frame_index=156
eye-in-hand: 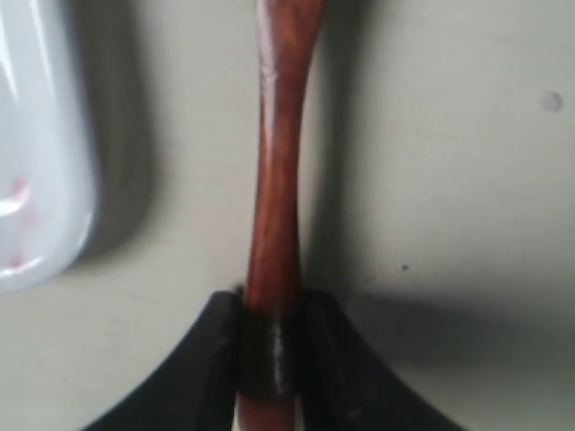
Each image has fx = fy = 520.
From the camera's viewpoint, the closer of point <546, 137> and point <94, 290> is point <546, 137>.
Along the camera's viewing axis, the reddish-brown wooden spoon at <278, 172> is 3.6 in out.
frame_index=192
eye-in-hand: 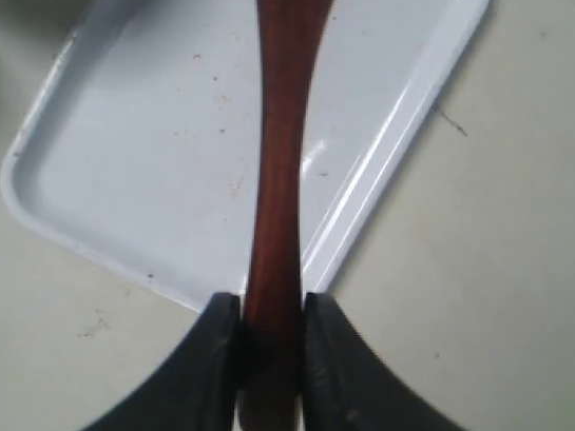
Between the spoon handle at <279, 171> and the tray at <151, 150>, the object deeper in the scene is the tray.
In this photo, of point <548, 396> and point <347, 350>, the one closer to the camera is point <347, 350>.
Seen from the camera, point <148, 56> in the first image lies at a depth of 3.6 in.
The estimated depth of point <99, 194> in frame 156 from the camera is 4.2 in.
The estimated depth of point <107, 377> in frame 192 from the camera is 12.5 in.
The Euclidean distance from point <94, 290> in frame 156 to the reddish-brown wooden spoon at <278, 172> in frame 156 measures 2.3 in.
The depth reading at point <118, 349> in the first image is 5.1 in.
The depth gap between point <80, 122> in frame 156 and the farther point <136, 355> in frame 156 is 1.3 in.
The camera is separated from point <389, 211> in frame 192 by 12.4 in.
